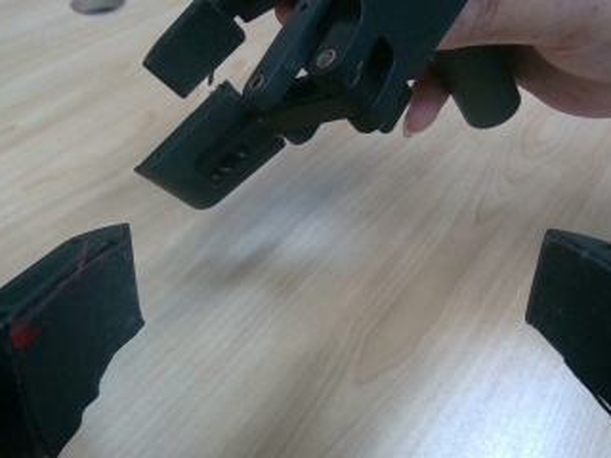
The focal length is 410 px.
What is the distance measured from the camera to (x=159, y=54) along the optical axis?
0.565ft

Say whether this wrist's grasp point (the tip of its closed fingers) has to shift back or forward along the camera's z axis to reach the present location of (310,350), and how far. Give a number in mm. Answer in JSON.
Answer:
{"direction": "forward", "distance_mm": 91}

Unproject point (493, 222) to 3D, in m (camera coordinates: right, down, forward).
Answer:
(0.116, -0.004, 0.259)

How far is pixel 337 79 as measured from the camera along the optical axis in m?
0.10

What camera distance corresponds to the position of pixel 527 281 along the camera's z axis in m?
0.24

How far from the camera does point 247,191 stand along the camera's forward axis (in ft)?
0.85

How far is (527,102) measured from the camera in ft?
1.10

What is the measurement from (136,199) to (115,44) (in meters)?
0.17

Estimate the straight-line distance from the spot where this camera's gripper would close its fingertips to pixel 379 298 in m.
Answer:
0.12

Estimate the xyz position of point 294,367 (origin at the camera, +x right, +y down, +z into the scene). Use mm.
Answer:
(-5, 66, 198)

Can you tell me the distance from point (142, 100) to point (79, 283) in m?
0.27

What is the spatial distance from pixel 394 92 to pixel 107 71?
293 mm

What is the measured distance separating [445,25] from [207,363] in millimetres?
169

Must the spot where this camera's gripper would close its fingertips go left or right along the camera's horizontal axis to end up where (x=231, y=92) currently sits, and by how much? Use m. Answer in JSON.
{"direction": "left", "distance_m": 0.026}

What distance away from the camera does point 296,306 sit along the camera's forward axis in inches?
8.52

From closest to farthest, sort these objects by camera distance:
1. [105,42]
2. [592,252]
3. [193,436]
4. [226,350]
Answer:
[592,252] < [193,436] < [226,350] < [105,42]

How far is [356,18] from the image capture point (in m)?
0.10

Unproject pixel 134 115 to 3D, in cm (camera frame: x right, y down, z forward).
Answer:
(-12.3, -8.2, 29.2)

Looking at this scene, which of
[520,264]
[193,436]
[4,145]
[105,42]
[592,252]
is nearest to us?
[592,252]

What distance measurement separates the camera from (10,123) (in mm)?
280

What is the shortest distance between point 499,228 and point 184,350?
0.643 ft

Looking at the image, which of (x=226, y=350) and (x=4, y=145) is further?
(x=4, y=145)

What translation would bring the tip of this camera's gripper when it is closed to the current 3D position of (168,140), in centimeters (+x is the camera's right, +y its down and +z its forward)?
(-4.5, -3.1, 0.1)

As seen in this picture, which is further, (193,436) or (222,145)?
(193,436)

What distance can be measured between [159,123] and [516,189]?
0.814ft

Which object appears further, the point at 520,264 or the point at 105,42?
the point at 105,42

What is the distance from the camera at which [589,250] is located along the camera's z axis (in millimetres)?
78
